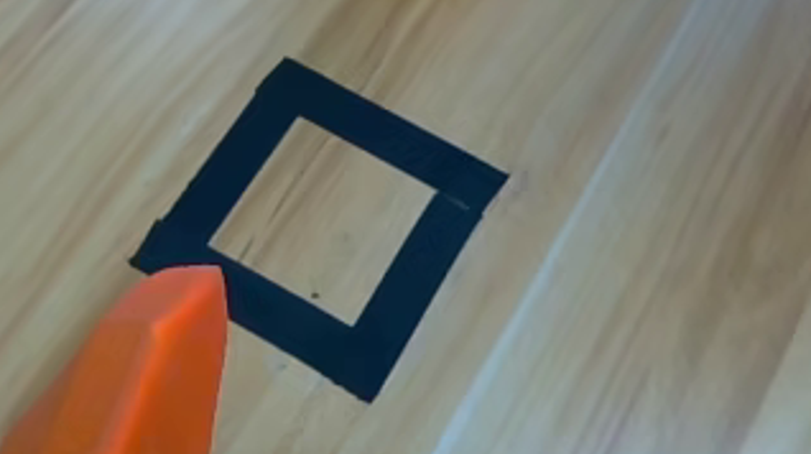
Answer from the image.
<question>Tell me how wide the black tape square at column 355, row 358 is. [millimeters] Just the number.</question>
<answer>101</answer>
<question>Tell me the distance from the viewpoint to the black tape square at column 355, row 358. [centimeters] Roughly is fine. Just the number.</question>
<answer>35</answer>
